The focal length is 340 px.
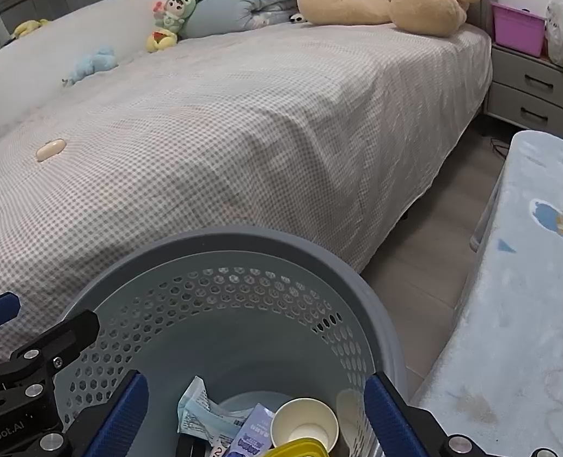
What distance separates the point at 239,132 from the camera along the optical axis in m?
0.358

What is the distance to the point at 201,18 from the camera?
1.299 m

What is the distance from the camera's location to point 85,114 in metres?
0.555

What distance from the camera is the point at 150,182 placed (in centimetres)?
30.2

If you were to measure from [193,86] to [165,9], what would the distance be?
1289 mm

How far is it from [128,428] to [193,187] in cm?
26.7

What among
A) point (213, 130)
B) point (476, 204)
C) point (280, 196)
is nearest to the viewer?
point (213, 130)

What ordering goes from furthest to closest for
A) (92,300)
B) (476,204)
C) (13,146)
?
(476,204) > (13,146) > (92,300)

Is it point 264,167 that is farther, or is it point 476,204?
point 476,204

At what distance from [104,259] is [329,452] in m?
0.291

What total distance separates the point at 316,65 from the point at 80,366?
20.26 inches

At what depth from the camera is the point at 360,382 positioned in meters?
0.213

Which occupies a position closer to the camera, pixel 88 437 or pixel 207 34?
pixel 88 437

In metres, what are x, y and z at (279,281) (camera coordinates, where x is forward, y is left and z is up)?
(0.275, 0.002, -0.044)

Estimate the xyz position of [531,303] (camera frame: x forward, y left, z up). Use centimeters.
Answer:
(19.4, -18.8, -4.5)

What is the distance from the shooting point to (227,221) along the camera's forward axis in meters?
0.359

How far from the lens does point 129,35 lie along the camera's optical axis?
142.1 cm

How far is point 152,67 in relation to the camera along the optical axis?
823mm

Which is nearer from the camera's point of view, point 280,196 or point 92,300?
point 92,300

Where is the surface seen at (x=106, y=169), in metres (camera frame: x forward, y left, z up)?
(0.306, 0.176, 0.067)

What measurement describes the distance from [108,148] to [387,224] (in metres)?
0.575

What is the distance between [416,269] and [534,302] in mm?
599

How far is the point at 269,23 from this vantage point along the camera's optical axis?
4.093ft
